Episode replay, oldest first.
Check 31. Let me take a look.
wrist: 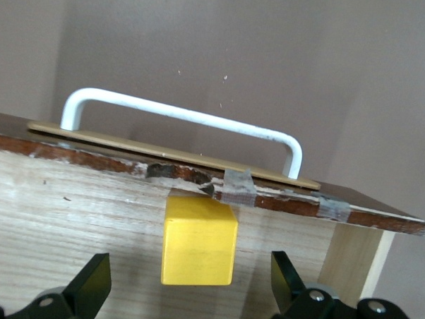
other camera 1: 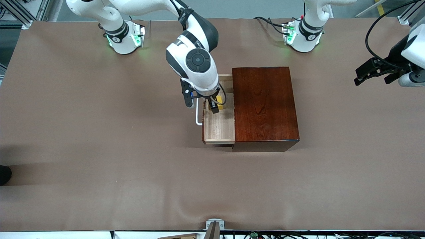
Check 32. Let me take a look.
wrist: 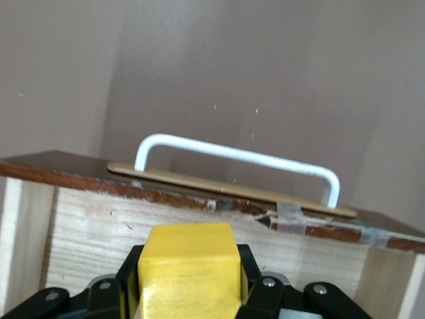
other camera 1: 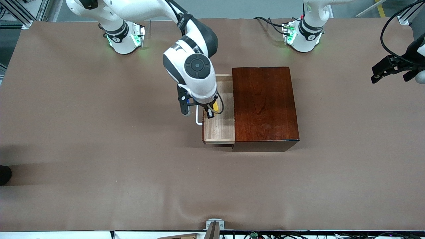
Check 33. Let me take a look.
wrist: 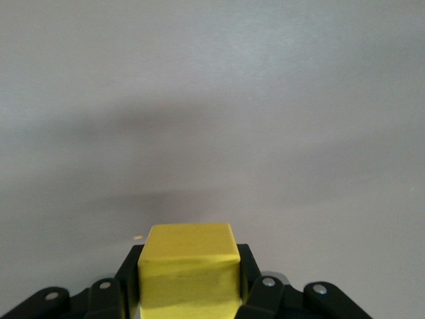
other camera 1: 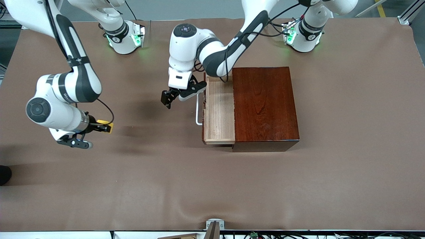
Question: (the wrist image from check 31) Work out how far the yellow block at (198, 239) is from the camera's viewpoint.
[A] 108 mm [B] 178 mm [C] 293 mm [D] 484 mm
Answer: B

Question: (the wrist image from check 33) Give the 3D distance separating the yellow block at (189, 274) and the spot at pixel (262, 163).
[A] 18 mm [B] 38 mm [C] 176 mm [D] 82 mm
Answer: C

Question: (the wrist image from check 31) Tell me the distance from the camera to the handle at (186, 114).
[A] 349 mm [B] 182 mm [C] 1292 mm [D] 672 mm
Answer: B

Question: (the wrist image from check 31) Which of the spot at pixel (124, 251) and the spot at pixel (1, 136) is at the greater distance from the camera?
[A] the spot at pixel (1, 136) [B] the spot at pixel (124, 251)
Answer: B

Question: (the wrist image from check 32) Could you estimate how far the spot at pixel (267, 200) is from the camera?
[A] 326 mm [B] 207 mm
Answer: B

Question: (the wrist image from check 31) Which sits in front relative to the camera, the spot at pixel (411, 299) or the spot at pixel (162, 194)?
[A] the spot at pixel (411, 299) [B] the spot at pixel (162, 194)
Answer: B

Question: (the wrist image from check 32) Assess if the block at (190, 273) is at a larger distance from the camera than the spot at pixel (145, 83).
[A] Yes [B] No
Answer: B

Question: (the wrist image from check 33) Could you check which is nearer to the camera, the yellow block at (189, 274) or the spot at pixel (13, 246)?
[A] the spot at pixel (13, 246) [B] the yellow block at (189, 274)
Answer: B

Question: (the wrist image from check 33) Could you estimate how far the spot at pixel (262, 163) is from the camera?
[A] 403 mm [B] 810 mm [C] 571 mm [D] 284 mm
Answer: D

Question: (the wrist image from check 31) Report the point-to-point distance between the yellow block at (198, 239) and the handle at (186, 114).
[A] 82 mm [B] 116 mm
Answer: A

